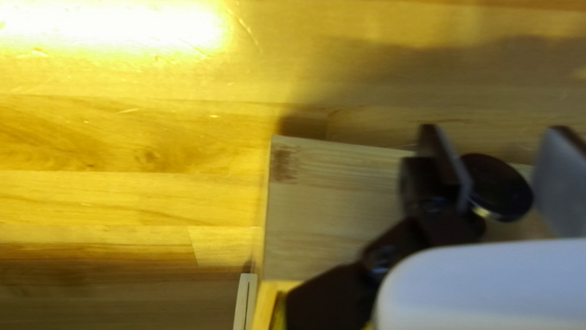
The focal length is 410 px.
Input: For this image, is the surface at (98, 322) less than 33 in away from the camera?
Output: yes
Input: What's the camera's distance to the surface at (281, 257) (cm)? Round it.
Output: 14
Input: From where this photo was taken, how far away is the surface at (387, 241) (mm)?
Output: 104
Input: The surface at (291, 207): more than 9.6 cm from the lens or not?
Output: yes
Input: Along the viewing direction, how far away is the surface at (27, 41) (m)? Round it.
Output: 0.15
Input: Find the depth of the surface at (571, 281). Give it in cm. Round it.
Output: 7
